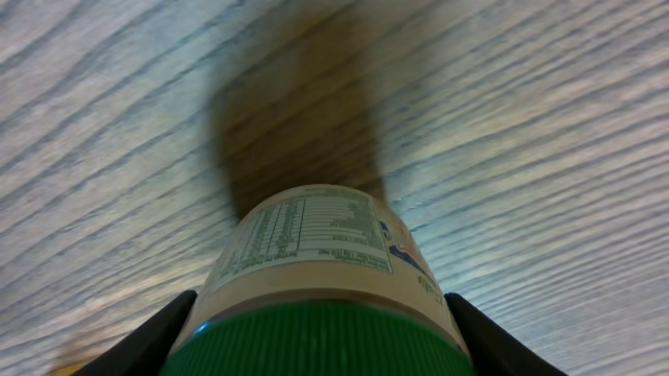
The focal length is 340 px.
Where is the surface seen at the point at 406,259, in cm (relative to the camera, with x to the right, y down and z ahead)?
(1.8, 1.7, 8.1)

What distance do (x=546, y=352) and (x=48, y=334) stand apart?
24.8cm

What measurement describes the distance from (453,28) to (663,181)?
0.368 feet

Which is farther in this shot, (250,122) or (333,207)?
(250,122)

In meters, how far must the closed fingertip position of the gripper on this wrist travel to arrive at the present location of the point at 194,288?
0.080

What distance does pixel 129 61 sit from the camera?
0.343 ft

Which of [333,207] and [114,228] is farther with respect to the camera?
[114,228]

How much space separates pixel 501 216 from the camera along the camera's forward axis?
0.139 meters

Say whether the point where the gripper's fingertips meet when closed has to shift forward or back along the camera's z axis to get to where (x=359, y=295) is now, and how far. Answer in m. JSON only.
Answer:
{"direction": "back", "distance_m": 0.031}

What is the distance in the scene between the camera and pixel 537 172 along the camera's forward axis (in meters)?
0.131

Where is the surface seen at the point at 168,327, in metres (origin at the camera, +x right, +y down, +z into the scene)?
(-0.035, 0.030, 0.073)

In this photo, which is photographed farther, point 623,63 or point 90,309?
point 90,309

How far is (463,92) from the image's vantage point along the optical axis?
0.116 metres

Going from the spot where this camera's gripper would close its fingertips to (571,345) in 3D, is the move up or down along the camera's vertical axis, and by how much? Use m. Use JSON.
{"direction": "down", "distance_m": 0.050}

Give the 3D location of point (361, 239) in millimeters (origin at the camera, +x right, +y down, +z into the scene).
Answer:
(7, 13, 80)

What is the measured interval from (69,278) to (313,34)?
14.0 centimetres

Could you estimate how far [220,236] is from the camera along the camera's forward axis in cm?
13.6

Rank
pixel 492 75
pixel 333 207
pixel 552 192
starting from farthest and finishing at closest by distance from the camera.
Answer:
1. pixel 552 192
2. pixel 492 75
3. pixel 333 207

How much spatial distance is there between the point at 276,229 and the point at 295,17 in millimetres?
64

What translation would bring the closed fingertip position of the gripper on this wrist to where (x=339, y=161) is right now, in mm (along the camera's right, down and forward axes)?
(3, -44, 29)

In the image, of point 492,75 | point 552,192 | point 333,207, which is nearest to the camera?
point 333,207

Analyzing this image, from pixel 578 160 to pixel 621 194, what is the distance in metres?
0.029

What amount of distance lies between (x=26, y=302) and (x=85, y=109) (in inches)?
3.84

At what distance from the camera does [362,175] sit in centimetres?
12.7

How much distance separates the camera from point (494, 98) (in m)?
0.117

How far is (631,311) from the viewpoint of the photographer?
0.170 metres

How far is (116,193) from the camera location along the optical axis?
12.5cm
